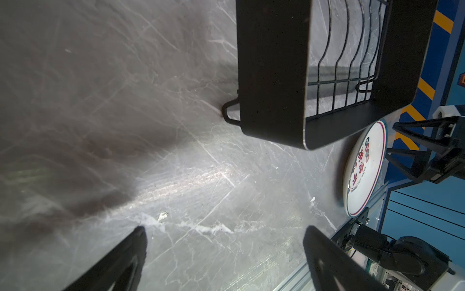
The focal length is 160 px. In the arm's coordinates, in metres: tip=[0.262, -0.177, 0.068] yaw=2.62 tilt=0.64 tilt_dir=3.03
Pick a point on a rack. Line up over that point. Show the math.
Rack: at (272, 75)
Spot straight below the gripper: (191, 193)
Offset right in the image: about 0.026 m
Offset up in the image: about 0.084 m
Image right, in the arm's axes = (cos(yaw), sin(yaw)) = (cos(2.62), sin(2.62)) = (-0.867, 0.498)
Image up, in the arm's axes = (-sin(yaw), cos(yaw)) = (-0.498, -0.867)
Move = offset right * image right + offset up * image up = 0.026 * (-0.867, 0.498) + 0.084 * (-0.498, -0.867) = (-0.064, -0.060) m
Target = tip + move = (0.262, -0.177) + (-0.064, -0.060) = (0.198, -0.237) m
Distance to move = sqrt((-0.064)^2 + (-0.060)^2) = 0.088 m
Already lined up (within 0.02 m)? 0.088 >= 0.02, so no
